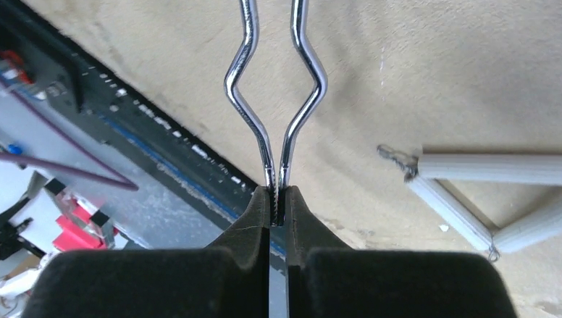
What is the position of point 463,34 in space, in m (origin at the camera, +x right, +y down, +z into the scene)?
(0.058, -0.040, 0.099)

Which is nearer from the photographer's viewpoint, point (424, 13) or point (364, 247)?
point (424, 13)

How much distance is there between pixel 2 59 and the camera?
265mm

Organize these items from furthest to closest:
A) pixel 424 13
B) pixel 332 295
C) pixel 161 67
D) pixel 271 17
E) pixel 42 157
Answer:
pixel 42 157, pixel 161 67, pixel 271 17, pixel 424 13, pixel 332 295

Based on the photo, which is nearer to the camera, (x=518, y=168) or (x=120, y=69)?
(x=518, y=168)

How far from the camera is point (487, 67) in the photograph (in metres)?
0.10

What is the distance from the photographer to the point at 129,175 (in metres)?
0.36

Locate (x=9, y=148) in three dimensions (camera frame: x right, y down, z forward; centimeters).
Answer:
(-51.2, -2.0, 58.7)

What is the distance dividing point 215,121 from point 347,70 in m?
0.10

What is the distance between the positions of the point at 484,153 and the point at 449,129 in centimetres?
1.7

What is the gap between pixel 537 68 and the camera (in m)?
0.10

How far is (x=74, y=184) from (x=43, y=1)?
0.46 metres

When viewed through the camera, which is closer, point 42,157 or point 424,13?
point 424,13

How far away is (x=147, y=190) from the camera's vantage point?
0.37 meters

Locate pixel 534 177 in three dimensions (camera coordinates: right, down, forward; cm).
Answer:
(9.2, 0.7, 11.3)

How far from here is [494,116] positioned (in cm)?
11.3

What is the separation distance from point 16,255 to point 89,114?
7.723 feet

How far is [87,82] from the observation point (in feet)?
0.83

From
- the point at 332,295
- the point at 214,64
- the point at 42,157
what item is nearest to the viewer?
the point at 332,295

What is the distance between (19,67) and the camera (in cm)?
27.0

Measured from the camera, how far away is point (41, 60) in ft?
0.80

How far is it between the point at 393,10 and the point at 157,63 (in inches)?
5.67

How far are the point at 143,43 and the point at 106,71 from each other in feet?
0.23
